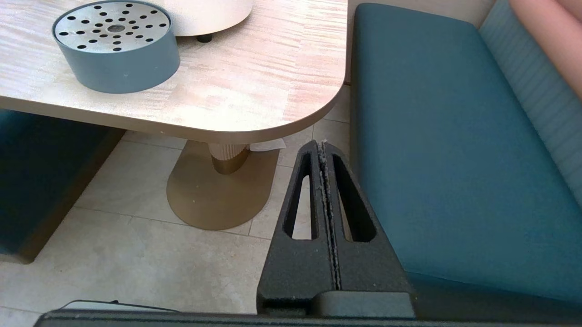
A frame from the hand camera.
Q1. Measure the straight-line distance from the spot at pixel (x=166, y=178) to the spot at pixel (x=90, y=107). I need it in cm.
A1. The distance is about 84.5 cm.

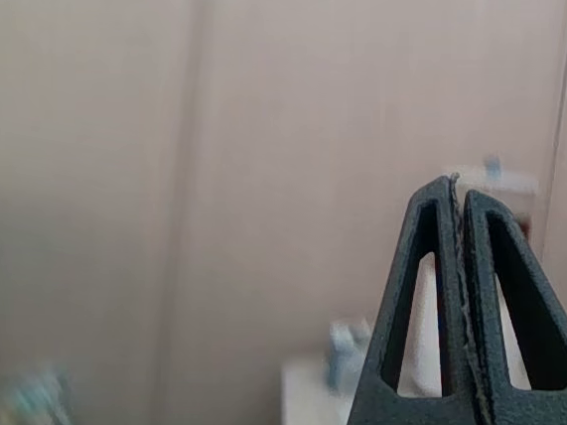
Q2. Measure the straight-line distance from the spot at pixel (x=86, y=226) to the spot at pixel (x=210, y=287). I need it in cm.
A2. The distance is about 27.8 cm.

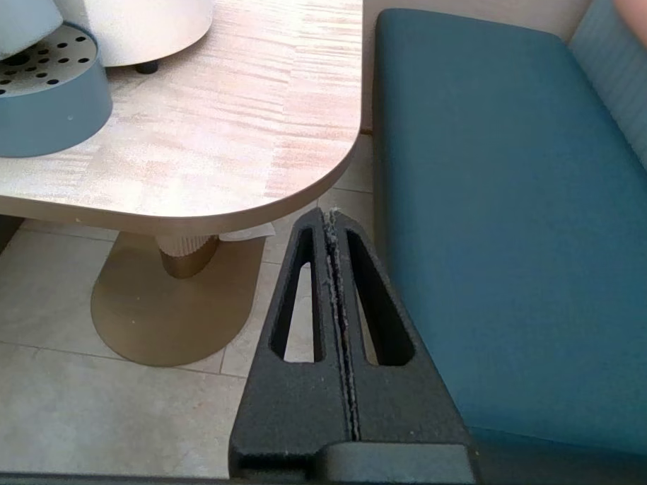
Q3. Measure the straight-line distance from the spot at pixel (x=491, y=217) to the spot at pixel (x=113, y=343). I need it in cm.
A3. The distance is about 81.3 cm.

